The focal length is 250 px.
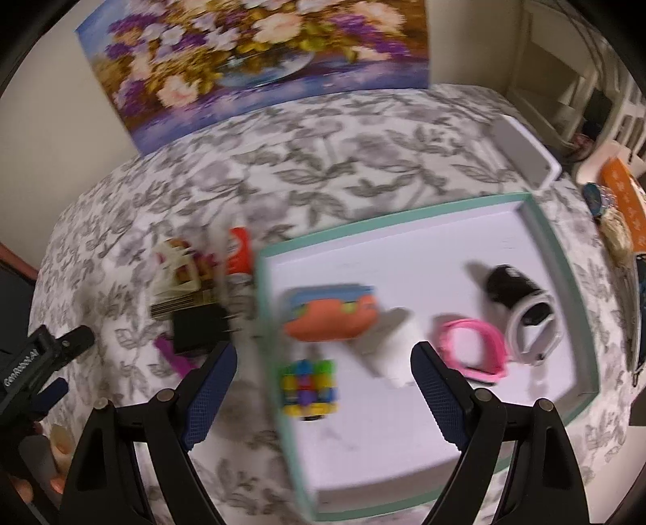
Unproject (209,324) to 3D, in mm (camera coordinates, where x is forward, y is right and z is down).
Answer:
(193, -96, 40)

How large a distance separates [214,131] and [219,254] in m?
0.261

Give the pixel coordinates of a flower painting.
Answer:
(250,61)

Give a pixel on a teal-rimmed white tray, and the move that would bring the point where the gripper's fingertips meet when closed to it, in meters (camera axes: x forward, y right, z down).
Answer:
[404, 218], offset (0.074, 0.071, -0.088)

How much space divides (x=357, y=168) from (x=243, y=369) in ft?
0.790

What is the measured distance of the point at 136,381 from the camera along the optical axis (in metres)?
0.208

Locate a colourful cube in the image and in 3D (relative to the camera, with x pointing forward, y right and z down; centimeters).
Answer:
(309,388), at (15.3, -0.8, 7.3)

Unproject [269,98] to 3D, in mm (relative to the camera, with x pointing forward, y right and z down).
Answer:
(338, -91, -307)

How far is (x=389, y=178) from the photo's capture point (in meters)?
0.251

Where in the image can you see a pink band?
(472, 347)

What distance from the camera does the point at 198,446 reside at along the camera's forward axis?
0.176 meters

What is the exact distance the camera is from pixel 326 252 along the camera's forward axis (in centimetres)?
22.5

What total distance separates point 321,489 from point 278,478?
0.038 metres

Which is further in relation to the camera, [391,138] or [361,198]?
[391,138]

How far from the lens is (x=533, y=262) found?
18.8 centimetres

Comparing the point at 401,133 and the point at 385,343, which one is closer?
the point at 385,343

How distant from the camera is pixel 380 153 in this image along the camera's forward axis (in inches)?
10.50

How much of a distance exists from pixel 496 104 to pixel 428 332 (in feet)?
1.498

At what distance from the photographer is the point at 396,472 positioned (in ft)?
0.483

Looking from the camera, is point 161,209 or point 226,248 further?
point 161,209

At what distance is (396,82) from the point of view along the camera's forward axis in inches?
12.40
